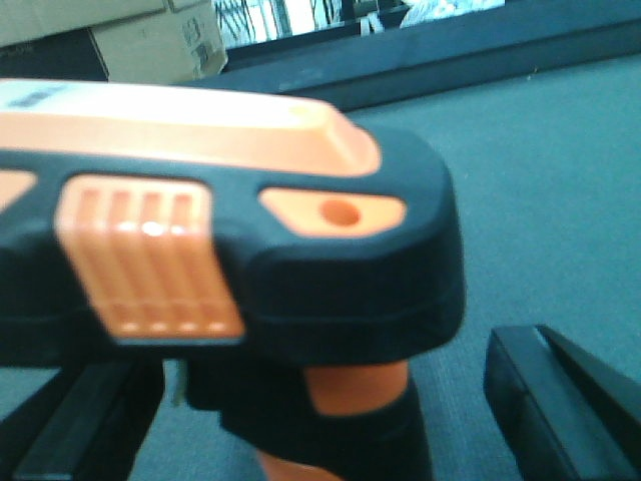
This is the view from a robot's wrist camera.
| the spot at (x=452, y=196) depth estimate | 6.9 centimeters. |
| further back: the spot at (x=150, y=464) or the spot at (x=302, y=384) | The spot at (x=150, y=464). |
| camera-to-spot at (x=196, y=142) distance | 7.0 centimeters. |
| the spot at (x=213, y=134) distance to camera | 7.2 centimeters. |
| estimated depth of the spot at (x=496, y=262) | 30.3 centimeters. |
